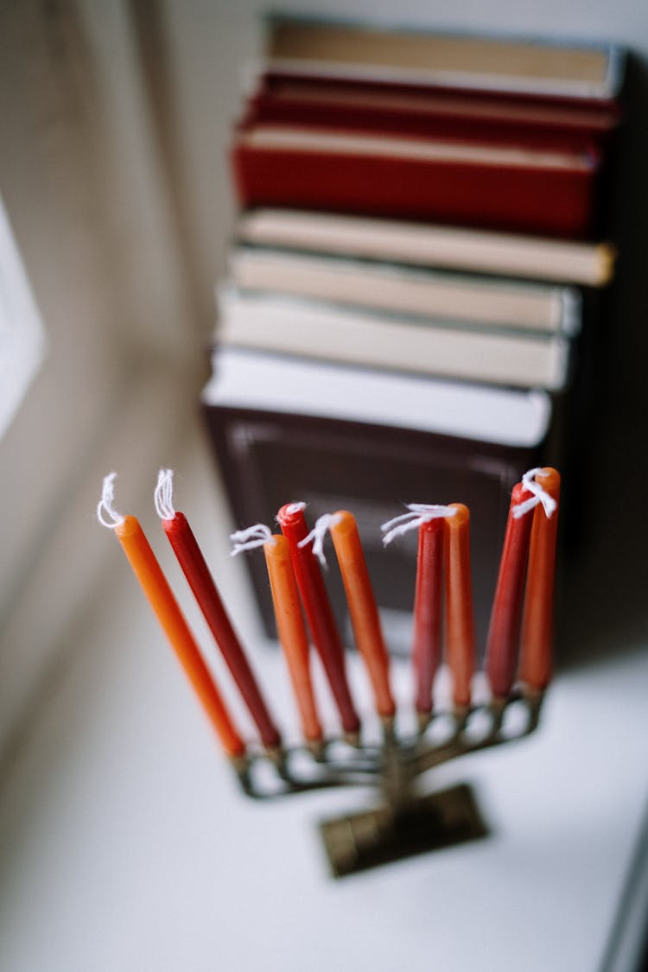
The stack of book at pixel (407, 275) is approximately fourteen centimetres in width.
The estimated depth of the dark red candle at pixel (318, 612) from the camera is forty-nine centimetres.
Of the orange candle at pixel (178, 631) and the dark brown book at pixel (369, 492), the more remote from the camera is the dark brown book.
The estimated depth of the stack of book at pixel (407, 275) from the camera is sixty centimetres.
For the dark brown book at pixel (369, 492), the width is eleven centimetres.
The red book at pixel (435, 114) has a depth from the camera of sixty-one centimetres.
